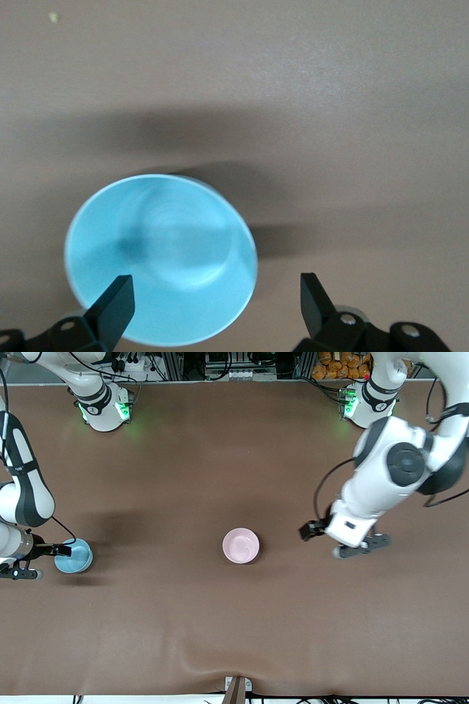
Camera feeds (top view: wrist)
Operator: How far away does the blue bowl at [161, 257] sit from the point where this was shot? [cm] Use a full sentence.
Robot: The estimated depth of the blue bowl at [161, 257] from the camera is 21.9 cm.
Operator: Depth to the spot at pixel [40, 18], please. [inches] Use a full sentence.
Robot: The camera sees the spot at pixel [40, 18] at a depth of 7.1 in.
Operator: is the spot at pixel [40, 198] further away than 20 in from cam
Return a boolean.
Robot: false
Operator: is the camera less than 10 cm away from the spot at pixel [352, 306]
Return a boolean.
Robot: false
